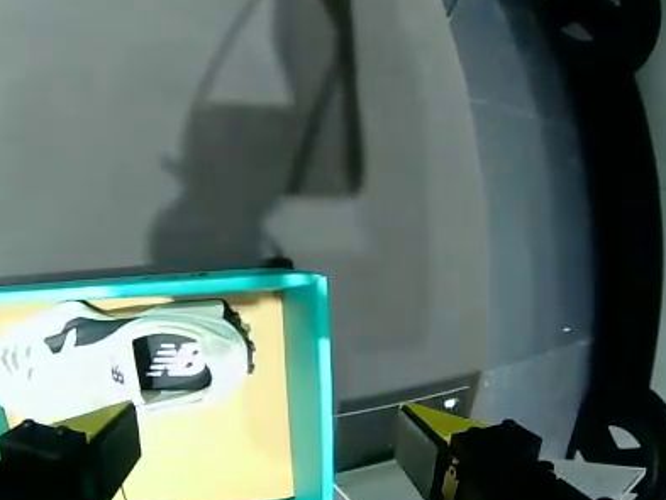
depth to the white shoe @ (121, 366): 22.8 cm
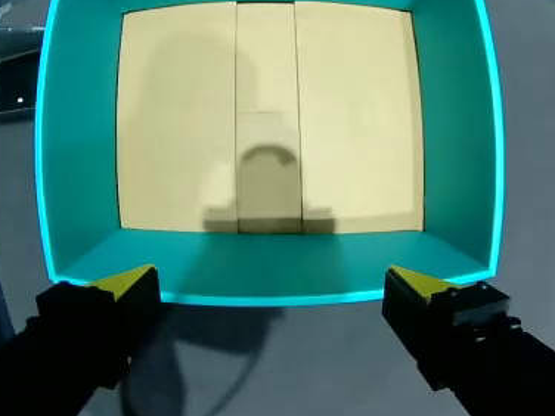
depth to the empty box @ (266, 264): 26.3 cm
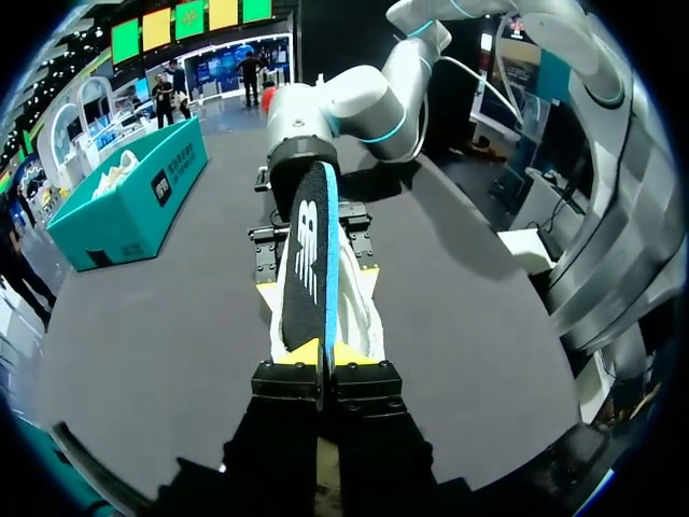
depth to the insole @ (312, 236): 13.8 cm
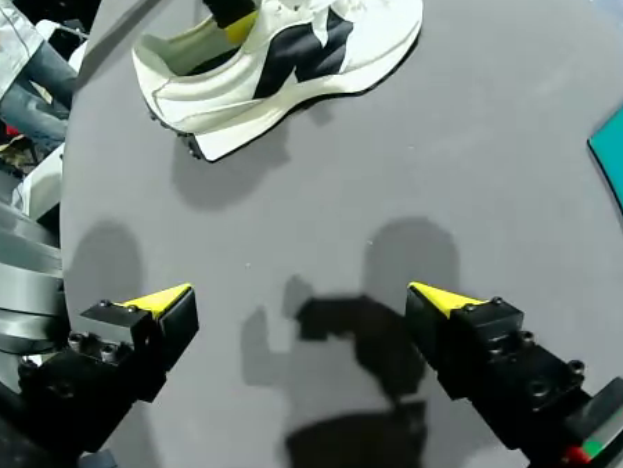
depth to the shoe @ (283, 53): 18.6 cm
